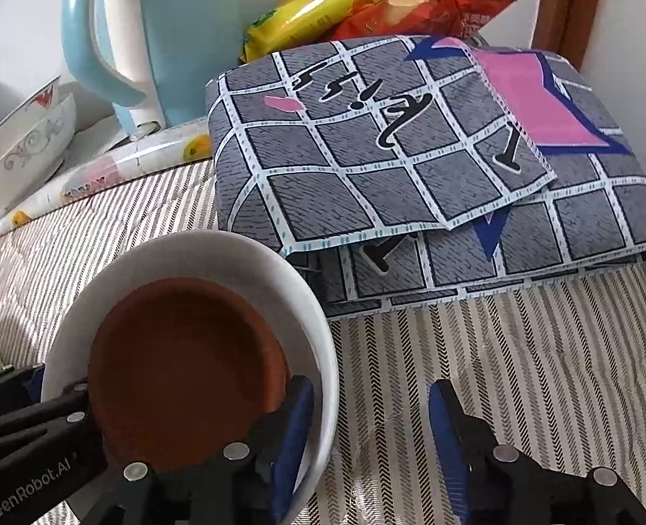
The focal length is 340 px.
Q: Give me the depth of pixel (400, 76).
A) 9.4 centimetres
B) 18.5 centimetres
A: B) 18.5 centimetres
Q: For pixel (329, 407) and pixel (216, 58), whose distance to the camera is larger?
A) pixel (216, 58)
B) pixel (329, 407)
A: A) pixel (216, 58)
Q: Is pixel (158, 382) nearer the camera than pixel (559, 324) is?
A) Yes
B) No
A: A) Yes
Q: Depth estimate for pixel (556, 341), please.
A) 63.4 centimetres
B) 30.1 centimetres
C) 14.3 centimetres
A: C) 14.3 centimetres
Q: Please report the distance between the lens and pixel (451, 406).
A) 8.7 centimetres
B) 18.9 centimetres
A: A) 8.7 centimetres
